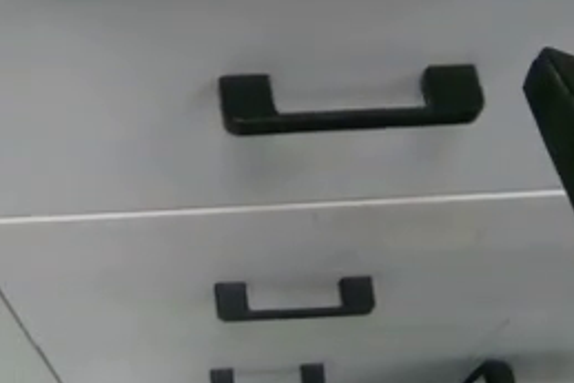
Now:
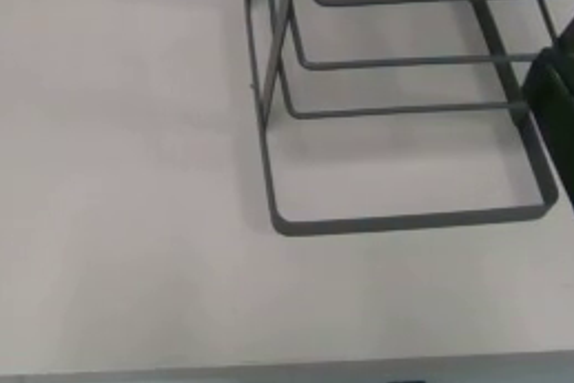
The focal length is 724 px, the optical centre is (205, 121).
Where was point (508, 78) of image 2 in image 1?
out of view
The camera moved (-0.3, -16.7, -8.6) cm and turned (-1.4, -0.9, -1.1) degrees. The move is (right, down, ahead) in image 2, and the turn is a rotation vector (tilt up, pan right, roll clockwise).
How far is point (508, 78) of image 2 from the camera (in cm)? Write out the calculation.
In image 1: out of view, so can't triangulate
Depth by eye: about 34.2 cm
